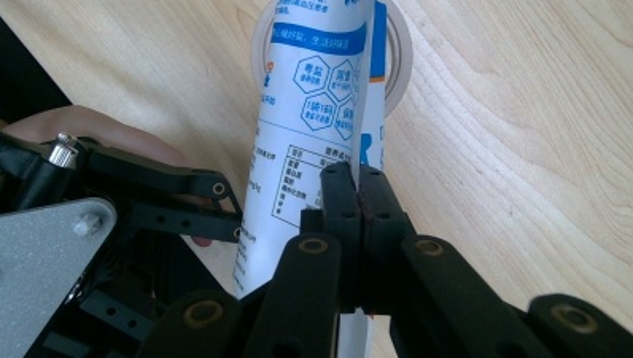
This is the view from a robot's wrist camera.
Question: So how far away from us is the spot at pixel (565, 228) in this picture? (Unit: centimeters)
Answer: ~26.9cm

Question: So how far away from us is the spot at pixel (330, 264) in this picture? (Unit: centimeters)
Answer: ~6.7cm

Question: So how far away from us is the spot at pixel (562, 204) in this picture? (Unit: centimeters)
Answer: ~26.7cm

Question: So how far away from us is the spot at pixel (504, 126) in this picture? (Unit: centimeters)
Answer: ~26.1cm

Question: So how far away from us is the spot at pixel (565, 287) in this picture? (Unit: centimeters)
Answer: ~27.2cm

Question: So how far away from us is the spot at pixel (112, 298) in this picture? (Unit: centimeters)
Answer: ~14.2cm

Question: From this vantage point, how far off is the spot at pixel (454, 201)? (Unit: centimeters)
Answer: ~26.6cm

